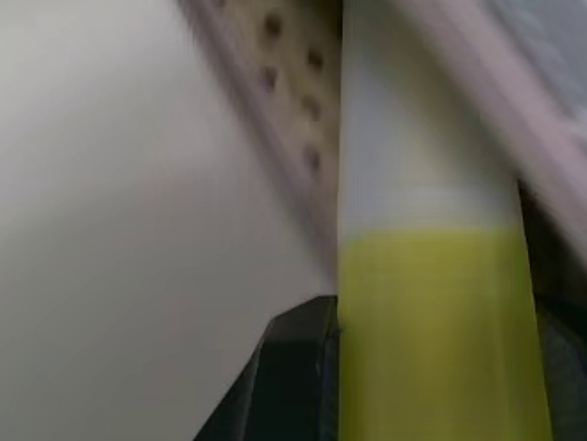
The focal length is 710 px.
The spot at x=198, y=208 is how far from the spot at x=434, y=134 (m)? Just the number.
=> 0.049
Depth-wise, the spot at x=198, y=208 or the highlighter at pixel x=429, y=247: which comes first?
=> highlighter at pixel x=429, y=247
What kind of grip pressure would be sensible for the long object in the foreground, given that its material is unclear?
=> Gentle but firm
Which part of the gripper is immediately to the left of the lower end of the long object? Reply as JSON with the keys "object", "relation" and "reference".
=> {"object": "black gripper finger", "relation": "left of", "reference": "lower end of the long object"}
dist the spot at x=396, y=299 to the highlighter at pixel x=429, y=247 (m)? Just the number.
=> 0.008
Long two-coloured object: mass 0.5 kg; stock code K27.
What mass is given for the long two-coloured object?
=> 0.5 kg
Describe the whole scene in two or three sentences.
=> A blurry close-up shows a long object, yellow at the near end and whitish at the far end, between dark gripper parts. Behind it is a pale pinkish structure with a row of small dark holes or spots. A plain greyish-white surface fills the left side.
